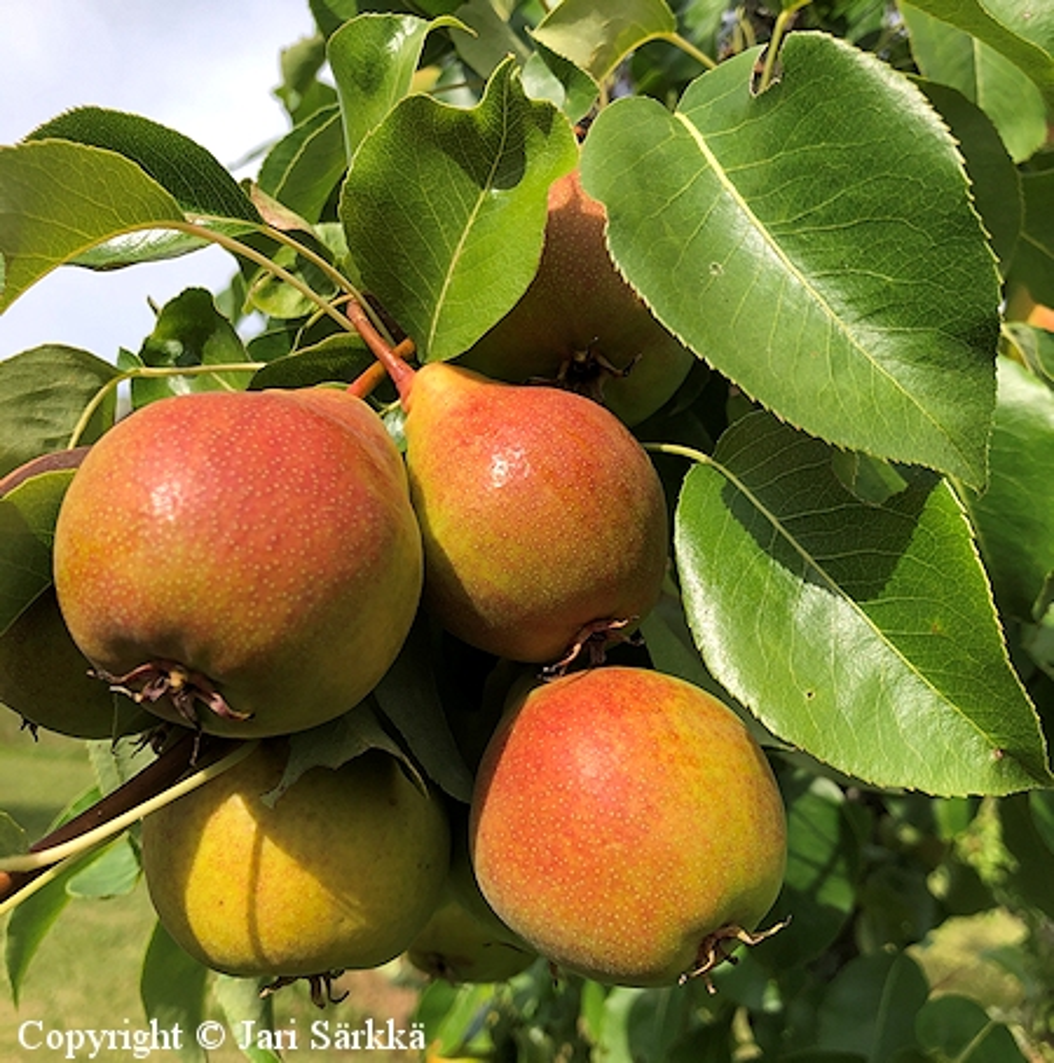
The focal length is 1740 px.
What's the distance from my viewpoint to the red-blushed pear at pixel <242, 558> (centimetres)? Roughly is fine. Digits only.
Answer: 26
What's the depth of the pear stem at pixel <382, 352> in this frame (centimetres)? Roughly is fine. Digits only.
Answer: 33
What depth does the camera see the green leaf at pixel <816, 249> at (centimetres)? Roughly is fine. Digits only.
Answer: 29
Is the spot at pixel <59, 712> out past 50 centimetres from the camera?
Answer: no
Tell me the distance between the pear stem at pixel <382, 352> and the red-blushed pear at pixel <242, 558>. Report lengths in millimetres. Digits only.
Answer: 73
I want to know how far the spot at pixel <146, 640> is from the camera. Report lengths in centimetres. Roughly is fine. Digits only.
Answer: 27
